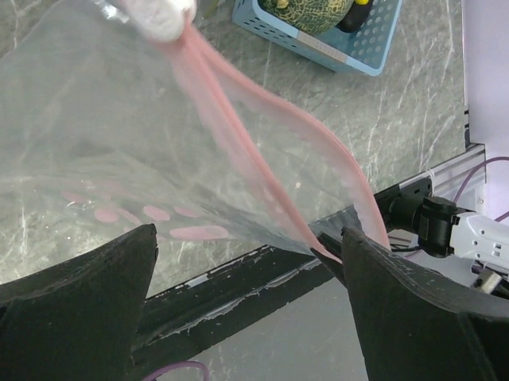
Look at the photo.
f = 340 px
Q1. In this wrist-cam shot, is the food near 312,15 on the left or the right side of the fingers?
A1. Right

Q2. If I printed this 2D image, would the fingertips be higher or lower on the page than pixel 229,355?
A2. Higher

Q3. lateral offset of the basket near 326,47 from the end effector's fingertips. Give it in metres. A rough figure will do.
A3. Right by 0.08 metres

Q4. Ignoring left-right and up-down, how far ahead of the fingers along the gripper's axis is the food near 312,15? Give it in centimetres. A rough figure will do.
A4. 32 centimetres

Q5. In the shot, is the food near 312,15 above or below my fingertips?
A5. Above

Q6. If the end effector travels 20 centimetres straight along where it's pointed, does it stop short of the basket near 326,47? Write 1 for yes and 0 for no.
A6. 1

